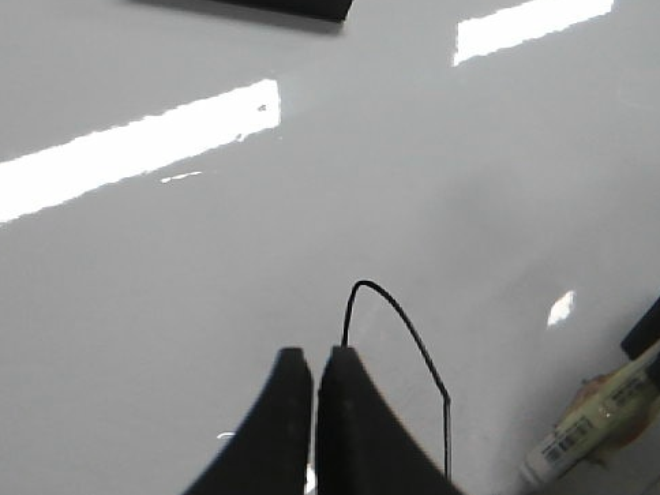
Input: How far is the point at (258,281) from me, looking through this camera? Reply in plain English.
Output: 0.301 metres from the camera.
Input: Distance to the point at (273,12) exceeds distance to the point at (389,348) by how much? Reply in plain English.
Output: Roughly 0.055 metres farther from the camera.
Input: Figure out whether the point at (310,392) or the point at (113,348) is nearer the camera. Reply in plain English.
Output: I'd say the point at (310,392).
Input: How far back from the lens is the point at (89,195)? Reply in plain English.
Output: Somewhere near 0.288 metres.
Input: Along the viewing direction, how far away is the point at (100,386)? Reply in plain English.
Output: It's 0.259 metres away.
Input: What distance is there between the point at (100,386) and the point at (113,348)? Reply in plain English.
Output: I get 0.015 metres.
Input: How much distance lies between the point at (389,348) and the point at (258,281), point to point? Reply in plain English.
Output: That's roughly 0.067 metres.
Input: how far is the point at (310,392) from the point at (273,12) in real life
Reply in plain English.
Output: Roughly 0.310 metres in a straight line.
